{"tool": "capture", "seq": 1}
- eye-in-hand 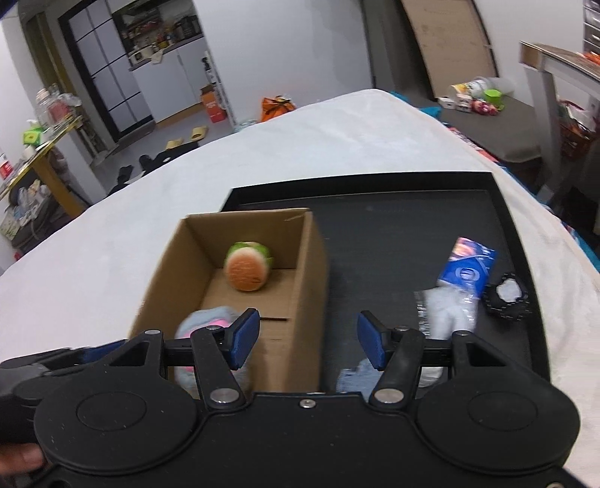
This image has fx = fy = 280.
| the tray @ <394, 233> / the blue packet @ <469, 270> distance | 11.4 cm |
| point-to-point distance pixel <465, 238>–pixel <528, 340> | 14.8 cm |
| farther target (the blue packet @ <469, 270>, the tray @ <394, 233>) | the tray |
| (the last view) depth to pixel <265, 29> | 117.9 cm |
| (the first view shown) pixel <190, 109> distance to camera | 234.6 cm |
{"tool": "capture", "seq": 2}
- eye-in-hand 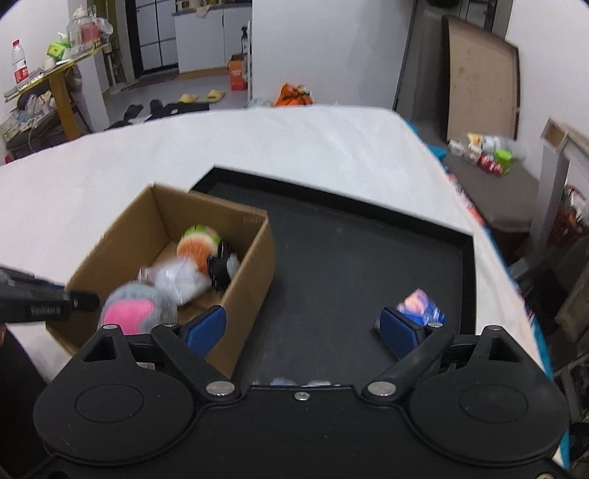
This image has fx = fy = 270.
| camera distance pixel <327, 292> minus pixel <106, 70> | -170.9 cm |
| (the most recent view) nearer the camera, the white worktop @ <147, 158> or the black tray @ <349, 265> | the black tray |
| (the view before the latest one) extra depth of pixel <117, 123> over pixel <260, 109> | 102.7 cm |
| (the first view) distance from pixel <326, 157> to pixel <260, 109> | 122.0 cm |
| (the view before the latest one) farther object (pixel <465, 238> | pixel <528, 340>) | pixel <465, 238> |
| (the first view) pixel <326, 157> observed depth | 50.9 cm |
